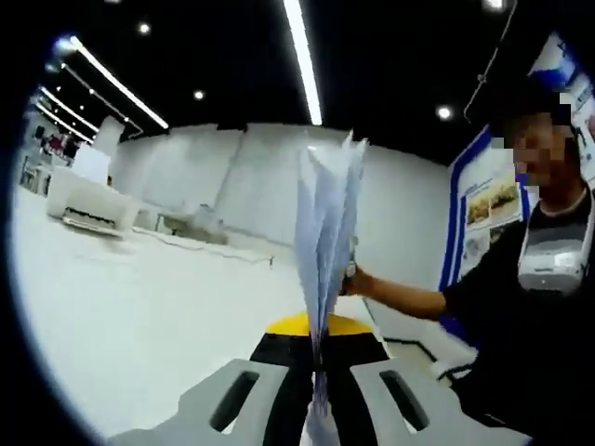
From the camera, how far is the spot at pixel <428, 183>?
Answer: ~2.30 meters.
From the camera, how far is the spot at pixel <172, 126>?
Answer: ~3.36 meters.
From the camera, how far is the spot at pixel <288, 148>?
Answer: ~2.77 meters.
